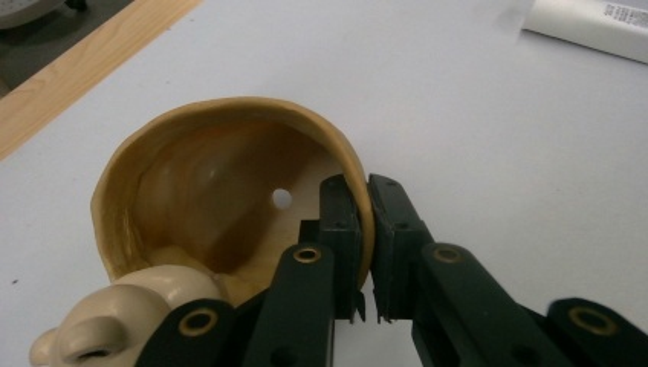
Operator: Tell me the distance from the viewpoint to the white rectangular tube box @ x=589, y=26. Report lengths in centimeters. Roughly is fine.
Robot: 19 cm.
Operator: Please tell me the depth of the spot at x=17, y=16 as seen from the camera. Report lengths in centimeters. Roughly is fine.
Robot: 124 cm.
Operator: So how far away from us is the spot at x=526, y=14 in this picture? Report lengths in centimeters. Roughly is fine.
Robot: 21 cm.
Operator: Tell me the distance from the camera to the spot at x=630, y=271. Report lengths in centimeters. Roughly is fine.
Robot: 16 cm.
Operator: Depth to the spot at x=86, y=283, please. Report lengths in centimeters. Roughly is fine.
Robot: 19 cm.
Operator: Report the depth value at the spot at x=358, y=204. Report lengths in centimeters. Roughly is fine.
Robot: 9 cm.
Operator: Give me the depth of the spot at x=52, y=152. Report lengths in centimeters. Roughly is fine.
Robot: 24 cm.
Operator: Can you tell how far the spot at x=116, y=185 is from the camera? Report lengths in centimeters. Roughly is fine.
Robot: 11 cm.
